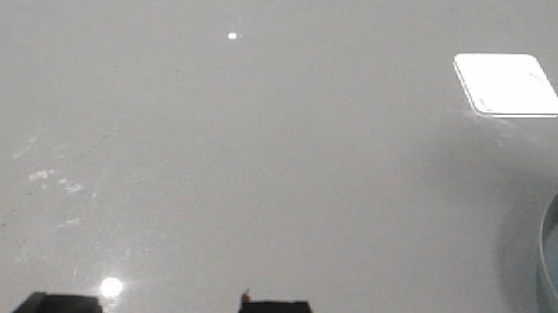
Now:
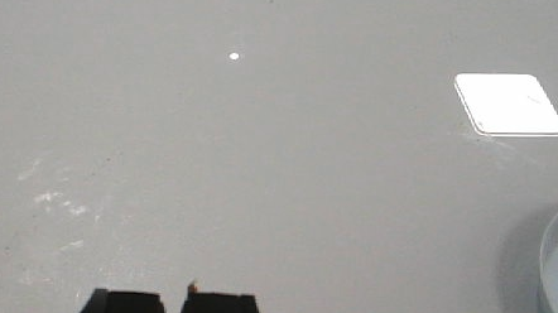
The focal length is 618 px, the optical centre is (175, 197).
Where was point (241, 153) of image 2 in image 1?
[240, 131]
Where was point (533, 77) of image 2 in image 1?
[532, 57]
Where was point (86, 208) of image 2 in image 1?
[83, 186]
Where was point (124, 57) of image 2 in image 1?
[121, 35]
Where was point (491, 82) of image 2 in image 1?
[491, 61]
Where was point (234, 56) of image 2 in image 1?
[232, 35]
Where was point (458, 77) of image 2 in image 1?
[458, 57]
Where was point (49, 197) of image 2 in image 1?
[45, 175]
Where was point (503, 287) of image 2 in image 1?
[502, 264]
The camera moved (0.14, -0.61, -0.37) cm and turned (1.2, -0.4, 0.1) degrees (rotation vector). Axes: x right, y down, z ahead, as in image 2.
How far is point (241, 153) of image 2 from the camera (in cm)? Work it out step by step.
In image 1: (240, 131)
Lens distortion: small
With the camera's turn undone = (240, 131) rotated by (-1.2, 0.4, -0.1) degrees = (244, 144)
Shift in y = 144 - 153 = -9 px, too small to triangulate
Estimated depth ≈ 45.6 cm
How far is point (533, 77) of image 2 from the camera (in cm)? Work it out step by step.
In image 1: (532, 57)
Lens distortion: small
With the camera's turn undone = (532, 57) rotated by (-1.2, 0.4, -0.1) degrees = (536, 69)
Shift in y = 69 - 77 = -8 px, too small to triangulate
Estimated depth ≈ 52.3 cm
